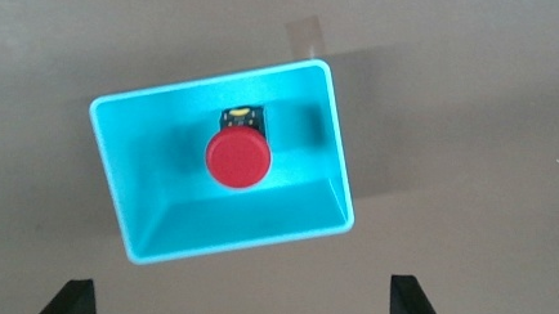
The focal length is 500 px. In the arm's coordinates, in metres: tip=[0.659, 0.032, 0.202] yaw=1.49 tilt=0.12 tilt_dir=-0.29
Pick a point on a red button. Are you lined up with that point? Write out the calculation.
Red button: at (237, 158)
Going straight down, the gripper lands at: (264, 162)
Gap right in the picture ≈ -0.015 m
Gap up in the picture ≈ 0.003 m
Picture right, in the arm's axes = (cos(yaw), sin(yaw)) = (cos(1.49), sin(1.49)) = (0.081, 0.997)
Picture up, in the arm's axes = (-sin(yaw), cos(yaw)) = (-0.997, 0.081)
Move = gap right * picture right + gap up * picture up = -0.015 * (0.081, 0.997) + 0.003 * (-0.997, 0.081) = (-0.004, -0.015) m
Goal = tip + move = (0.659, 0.032) + (-0.004, -0.015) = (0.655, 0.017) m
Distance to move = sqrt((-0.004)^2 + (-0.015)^2) = 0.016 m
Lined up (within 0.02 m)? 0.016 < 0.02, so yes
